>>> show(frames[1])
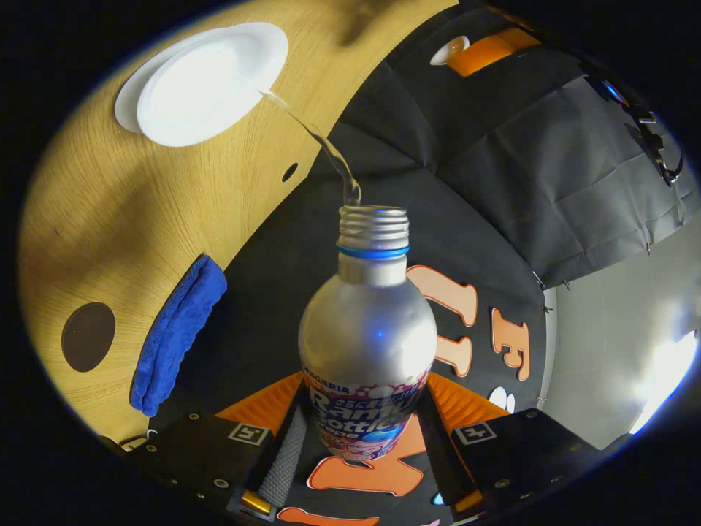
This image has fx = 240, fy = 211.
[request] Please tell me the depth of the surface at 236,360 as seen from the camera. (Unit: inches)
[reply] 15.0 inches
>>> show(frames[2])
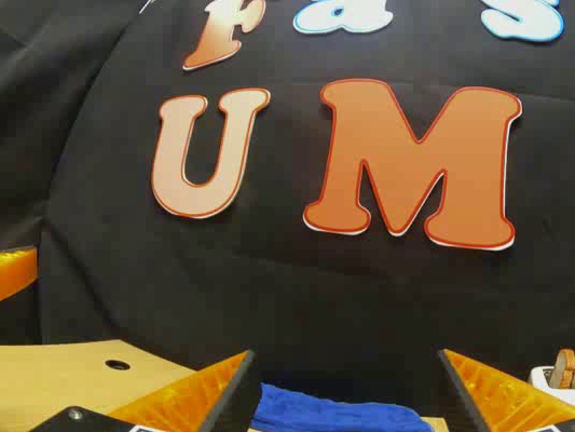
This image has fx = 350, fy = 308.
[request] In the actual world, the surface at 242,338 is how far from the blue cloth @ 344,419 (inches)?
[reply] 9.7 inches
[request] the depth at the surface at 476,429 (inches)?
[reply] 2.9 inches
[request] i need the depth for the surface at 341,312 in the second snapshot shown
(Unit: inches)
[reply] 21.3 inches
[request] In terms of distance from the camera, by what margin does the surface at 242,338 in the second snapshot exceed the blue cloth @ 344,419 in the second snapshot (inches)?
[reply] 6.0 inches
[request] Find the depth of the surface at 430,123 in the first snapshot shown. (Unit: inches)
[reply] 22.4 inches
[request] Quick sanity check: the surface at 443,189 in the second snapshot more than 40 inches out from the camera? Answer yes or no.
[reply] no
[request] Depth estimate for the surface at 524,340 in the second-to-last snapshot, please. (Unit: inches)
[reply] 26.8 inches
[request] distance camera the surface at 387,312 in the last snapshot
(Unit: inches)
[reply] 20.4 inches
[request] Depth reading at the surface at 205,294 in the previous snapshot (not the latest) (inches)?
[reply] 12.3 inches
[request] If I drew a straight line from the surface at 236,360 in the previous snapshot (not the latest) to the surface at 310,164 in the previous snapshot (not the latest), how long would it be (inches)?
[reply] 22.4 inches
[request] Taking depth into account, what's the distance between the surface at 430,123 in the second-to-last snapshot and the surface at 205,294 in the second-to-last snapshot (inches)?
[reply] 30.2 inches
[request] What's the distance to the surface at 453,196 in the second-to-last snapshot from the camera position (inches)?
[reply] 26.8 inches
